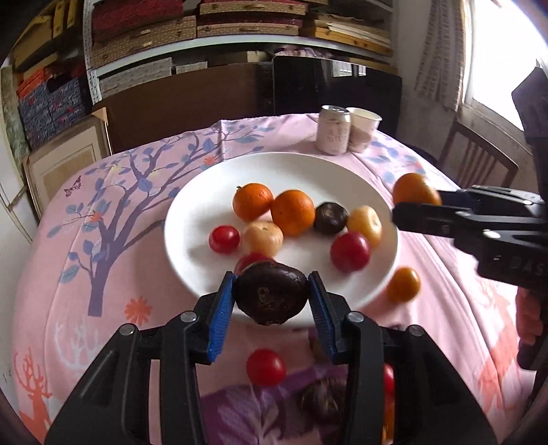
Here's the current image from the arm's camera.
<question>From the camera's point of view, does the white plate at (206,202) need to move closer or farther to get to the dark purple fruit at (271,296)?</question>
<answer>closer</answer>
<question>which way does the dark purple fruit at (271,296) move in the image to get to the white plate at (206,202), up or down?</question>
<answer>up</answer>
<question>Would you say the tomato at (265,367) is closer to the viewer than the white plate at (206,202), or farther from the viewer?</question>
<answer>closer</answer>
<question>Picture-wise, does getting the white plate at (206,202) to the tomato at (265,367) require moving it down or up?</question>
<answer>down</answer>
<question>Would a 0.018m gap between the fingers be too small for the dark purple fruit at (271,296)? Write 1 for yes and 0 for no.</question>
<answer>1</answer>
